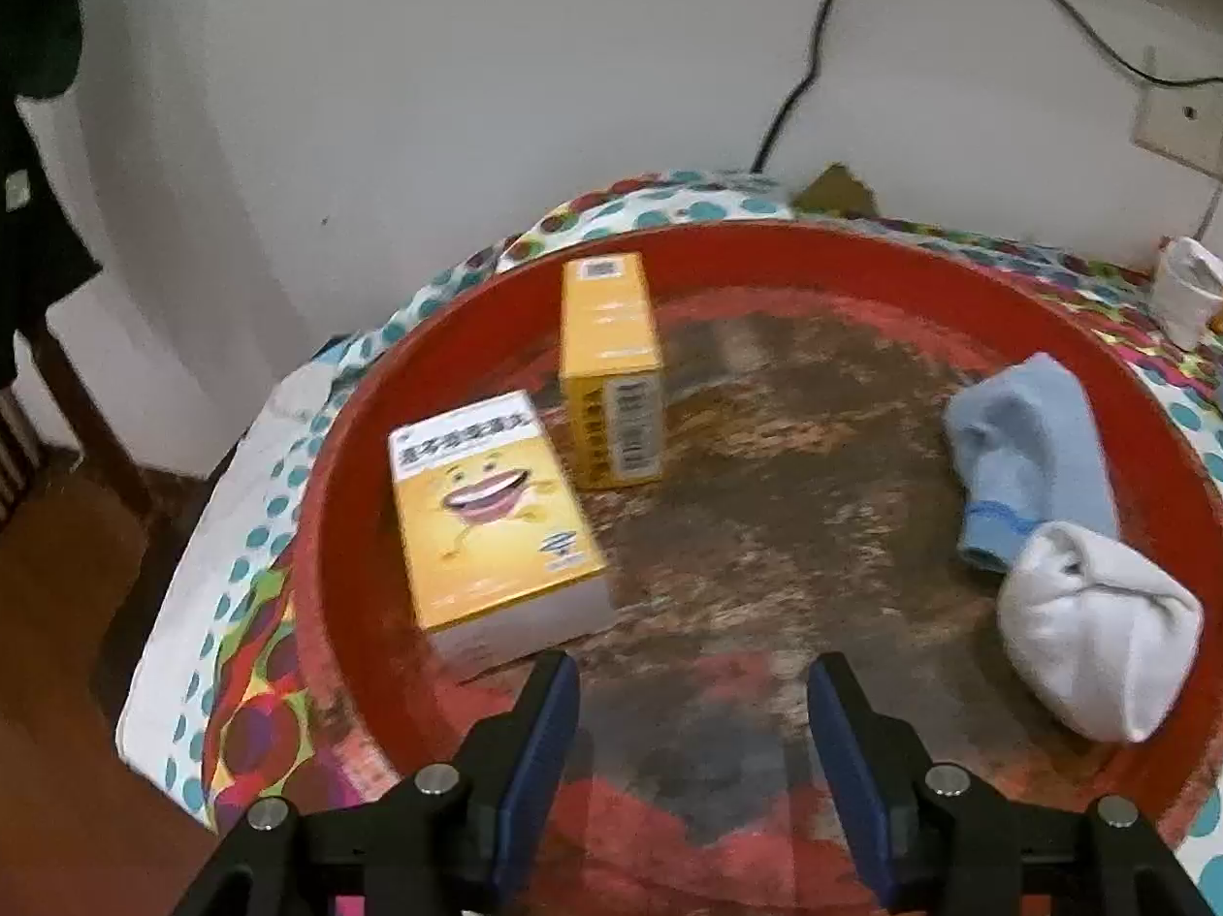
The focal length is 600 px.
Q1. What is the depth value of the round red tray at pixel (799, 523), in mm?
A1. The round red tray at pixel (799, 523) sits about 199mm away.

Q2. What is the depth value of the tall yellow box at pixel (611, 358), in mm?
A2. The tall yellow box at pixel (611, 358) sits about 179mm away.

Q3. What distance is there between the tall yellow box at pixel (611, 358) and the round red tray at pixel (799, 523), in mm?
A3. approx 83mm

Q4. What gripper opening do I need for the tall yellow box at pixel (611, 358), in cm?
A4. It's about 3.1cm across.

